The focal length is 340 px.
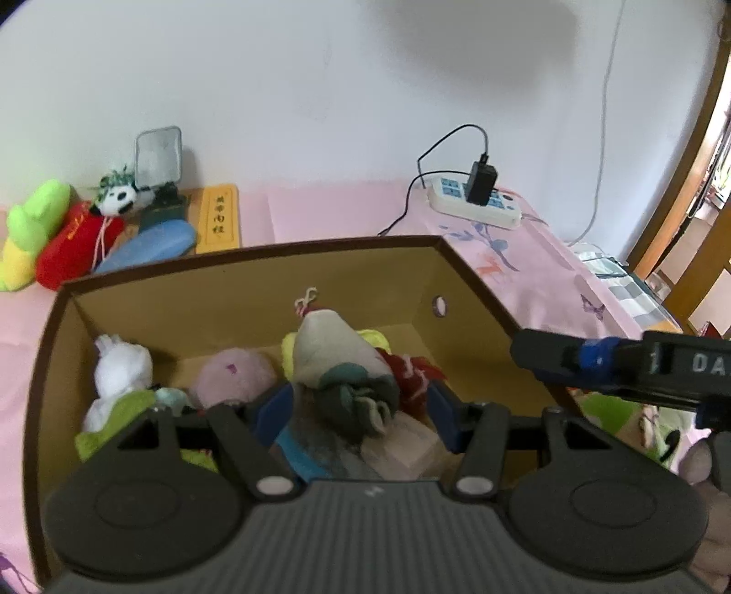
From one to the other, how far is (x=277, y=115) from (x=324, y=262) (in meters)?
0.317

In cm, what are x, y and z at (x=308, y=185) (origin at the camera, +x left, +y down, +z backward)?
(11.1, -19.5, -53.1)

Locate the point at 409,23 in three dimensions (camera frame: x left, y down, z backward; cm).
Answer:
(-4.9, -42.1, -37.8)

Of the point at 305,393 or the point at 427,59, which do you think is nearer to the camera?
the point at 305,393

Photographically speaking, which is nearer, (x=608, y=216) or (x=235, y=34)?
(x=235, y=34)

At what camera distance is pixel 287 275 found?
0.814 ft

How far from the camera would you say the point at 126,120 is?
0.327m

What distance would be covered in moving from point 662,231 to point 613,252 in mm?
313

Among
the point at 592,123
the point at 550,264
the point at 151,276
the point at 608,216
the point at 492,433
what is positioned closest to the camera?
the point at 492,433

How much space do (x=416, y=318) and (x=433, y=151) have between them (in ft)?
1.228

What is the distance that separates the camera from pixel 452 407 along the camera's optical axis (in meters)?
0.110

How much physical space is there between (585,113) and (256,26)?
2.334 feet

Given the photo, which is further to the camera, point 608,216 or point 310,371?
point 608,216

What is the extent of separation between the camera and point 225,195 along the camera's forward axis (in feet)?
1.488

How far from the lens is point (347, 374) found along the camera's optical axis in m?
0.197

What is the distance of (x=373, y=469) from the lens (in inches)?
7.53

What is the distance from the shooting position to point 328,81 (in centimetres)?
41.6

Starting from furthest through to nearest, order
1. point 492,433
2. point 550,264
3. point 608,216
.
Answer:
point 608,216 > point 550,264 > point 492,433

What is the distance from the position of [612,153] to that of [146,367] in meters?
1.085

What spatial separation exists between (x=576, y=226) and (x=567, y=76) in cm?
49.8

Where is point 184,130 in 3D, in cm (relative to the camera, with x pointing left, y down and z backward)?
(27.4, -24.9, -38.4)

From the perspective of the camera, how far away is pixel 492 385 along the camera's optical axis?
25.1 cm

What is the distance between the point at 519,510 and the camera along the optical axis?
0.156 ft
